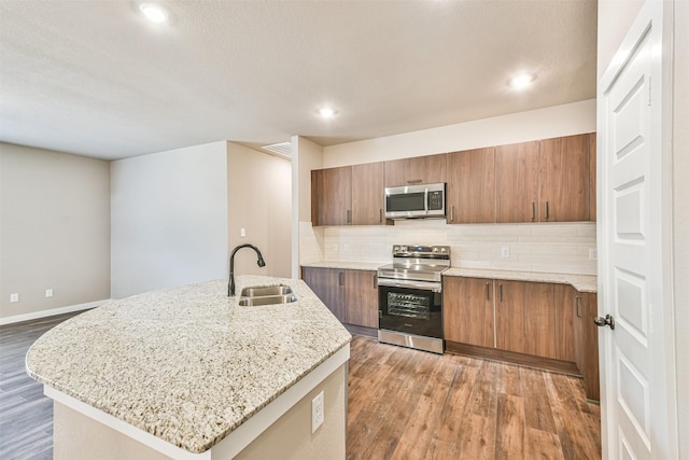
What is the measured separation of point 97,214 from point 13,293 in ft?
5.11

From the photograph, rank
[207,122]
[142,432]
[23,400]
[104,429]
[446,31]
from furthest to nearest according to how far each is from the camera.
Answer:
[207,122]
[23,400]
[446,31]
[104,429]
[142,432]

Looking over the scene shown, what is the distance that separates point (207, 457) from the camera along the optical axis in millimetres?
644

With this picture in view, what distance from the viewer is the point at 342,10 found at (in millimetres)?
1690

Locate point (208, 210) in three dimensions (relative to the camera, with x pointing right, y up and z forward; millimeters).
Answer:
(-1987, 283, 4289)

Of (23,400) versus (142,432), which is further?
(23,400)

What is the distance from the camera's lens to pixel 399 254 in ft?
12.3

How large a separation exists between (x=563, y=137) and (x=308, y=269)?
3133mm

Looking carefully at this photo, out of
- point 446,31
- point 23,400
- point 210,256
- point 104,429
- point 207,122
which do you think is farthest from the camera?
point 210,256

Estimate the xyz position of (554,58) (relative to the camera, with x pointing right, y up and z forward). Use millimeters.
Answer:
(1566, 1274, 2188)

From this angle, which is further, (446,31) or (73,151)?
(73,151)

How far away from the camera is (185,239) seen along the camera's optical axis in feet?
14.8

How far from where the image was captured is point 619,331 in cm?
127

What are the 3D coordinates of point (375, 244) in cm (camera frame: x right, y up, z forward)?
(42, -19, 405)

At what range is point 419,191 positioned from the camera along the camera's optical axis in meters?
3.43

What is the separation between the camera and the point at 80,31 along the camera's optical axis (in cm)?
185

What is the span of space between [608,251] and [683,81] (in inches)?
34.9

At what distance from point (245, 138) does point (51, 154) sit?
3.24m

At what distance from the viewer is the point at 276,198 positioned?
5.02 metres

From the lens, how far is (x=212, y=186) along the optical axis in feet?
13.9

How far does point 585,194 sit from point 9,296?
7.24 m

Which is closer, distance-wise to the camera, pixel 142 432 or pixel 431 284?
pixel 142 432

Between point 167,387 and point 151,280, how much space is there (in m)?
4.87
